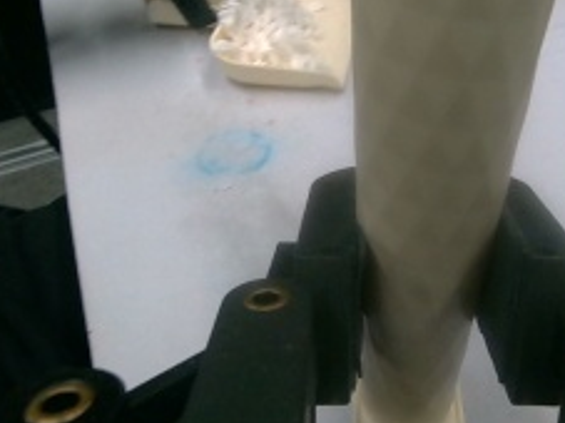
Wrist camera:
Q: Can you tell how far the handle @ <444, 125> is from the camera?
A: I'd estimate 6.6 cm.
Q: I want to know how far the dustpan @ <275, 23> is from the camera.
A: The depth is 40.8 cm.
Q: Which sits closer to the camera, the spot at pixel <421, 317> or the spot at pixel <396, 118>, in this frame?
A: The nearer one is the spot at pixel <396, 118>.
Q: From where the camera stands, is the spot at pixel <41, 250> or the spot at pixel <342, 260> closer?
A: The spot at pixel <342, 260>, I think.
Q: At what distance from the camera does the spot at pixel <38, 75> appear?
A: About 145.5 cm from the camera.
